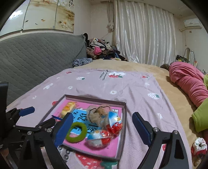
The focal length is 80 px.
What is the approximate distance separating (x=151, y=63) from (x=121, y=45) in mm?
1101

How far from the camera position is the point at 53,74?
810 millimetres

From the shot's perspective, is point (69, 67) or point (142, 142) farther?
point (69, 67)

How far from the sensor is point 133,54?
6.745 ft

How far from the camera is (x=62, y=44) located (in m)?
0.894

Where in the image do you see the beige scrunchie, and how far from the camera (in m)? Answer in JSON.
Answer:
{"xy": [97, 114], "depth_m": 0.249}

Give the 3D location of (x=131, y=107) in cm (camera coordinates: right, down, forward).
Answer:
(12.2, 7.2, 32.3)

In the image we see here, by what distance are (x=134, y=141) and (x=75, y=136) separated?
18.7 centimetres

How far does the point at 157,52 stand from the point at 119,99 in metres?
2.567

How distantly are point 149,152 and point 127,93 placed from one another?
0.380m

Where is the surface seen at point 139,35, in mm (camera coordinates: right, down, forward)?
(1065, -1635, 1731)

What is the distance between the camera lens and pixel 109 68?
890mm

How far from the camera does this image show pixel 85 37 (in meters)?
1.578

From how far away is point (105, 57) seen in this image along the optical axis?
1.646 metres

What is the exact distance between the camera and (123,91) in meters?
0.424

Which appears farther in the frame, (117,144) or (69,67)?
(69,67)

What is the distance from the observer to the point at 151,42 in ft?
5.822

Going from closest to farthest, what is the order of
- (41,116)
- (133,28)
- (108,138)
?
1. (108,138)
2. (41,116)
3. (133,28)
